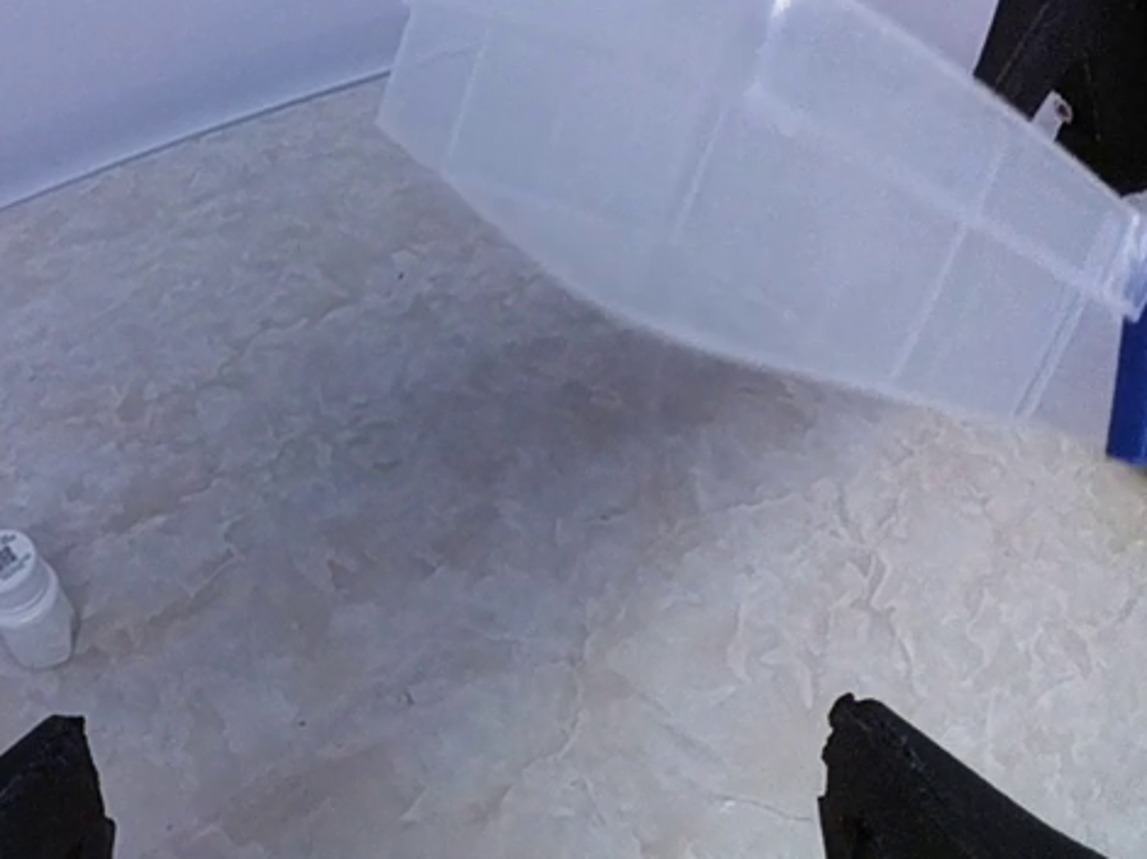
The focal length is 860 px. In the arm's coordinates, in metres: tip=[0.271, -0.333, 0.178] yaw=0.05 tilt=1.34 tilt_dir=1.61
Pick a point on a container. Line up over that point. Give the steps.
Container: pixel (767, 218)
Spot straight below the gripper: below the picture
Error right in the picture ≈ 0.014 m
Error up in the picture ≈ -0.002 m
Picture right, in the arm's axes = (cos(yaw), sin(yaw)) = (cos(0.05), sin(0.05)) = (0.999, 0.050)
Picture up, in the arm's axes = (-sin(yaw), cos(yaw)) = (-0.050, 0.999)
Move = error right × picture right + error up × picture up = 0.014 × (0.999, 0.050) + (-0.002) × (-0.050, 0.999) = (0.014, -0.001) m
Target = tip + move = (0.271, -0.333) + (0.014, -0.001) = (0.285, -0.334) m
Distance to move = √(0.014² + (-0.001)²) = 0.014 m
Lined up before the move (within 0.02 m)? 0.014 < 0.02, so yes
